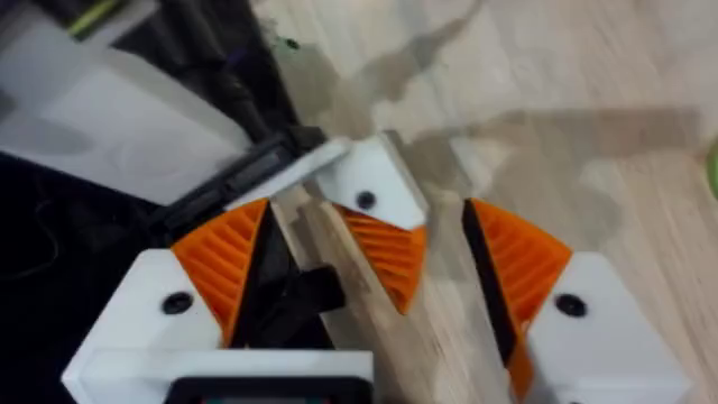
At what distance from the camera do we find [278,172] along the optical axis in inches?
8.14

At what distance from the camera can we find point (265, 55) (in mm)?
404

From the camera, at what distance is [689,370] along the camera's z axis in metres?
0.329

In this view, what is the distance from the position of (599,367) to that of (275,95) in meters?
0.362

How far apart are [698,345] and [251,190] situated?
14.26 inches

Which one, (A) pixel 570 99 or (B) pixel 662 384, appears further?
(A) pixel 570 99

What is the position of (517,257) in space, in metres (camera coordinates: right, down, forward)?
(0.055, 0.022, 0.148)

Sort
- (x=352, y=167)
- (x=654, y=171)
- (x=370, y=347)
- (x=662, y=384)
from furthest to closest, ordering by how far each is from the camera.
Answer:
(x=370, y=347) > (x=654, y=171) > (x=352, y=167) > (x=662, y=384)

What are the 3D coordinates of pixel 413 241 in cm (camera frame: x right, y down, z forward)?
(2.6, 2.4, 21.8)

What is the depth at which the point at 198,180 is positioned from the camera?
0.704 ft

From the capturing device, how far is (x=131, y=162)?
7.58 inches

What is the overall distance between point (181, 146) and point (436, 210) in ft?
0.791

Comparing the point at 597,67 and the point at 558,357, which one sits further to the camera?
the point at 597,67

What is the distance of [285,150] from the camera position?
0.204m

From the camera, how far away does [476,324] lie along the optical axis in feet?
1.265

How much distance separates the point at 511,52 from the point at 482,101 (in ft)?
0.143

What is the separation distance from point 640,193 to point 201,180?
31.7 cm

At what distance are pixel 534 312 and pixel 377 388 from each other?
1.180 feet

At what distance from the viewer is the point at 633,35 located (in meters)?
0.300

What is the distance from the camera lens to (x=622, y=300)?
0.123 meters

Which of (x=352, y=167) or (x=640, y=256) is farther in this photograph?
(x=640, y=256)

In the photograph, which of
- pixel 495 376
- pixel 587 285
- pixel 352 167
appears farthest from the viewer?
pixel 495 376

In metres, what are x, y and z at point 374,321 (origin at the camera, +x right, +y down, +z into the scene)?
(0.010, 0.130, 0.424)
